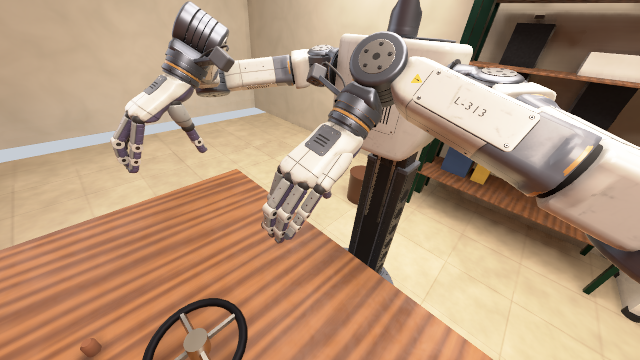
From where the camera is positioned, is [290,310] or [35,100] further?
[35,100]

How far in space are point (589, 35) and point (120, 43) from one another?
4.313m

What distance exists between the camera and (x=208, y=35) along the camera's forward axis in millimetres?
374

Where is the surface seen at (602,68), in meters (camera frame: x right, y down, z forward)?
(1.566, -0.618, 1.270)

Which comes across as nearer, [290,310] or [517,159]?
[517,159]

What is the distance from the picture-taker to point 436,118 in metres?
0.242

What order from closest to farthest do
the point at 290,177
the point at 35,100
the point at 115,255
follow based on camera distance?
1. the point at 290,177
2. the point at 115,255
3. the point at 35,100

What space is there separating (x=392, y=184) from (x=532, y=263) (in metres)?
1.647

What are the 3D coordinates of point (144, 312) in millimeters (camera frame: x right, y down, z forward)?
(-389, 294, 508)

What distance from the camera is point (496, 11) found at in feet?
5.383

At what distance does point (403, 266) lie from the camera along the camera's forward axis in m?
1.561

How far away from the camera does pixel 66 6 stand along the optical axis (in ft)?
7.603

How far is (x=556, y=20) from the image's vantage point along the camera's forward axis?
1529 millimetres

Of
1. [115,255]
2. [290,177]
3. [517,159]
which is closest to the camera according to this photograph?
[517,159]

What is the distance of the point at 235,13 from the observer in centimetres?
345.2

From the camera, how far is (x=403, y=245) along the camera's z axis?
5.646ft

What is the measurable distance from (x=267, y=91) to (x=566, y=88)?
3616 mm

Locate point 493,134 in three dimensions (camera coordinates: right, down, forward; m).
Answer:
(0.165, -0.043, 0.218)

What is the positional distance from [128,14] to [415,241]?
12.798 ft

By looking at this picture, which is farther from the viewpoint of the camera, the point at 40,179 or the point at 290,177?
the point at 40,179

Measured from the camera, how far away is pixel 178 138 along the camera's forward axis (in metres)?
2.961

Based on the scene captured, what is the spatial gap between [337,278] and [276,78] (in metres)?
0.593

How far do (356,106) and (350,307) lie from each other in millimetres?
485
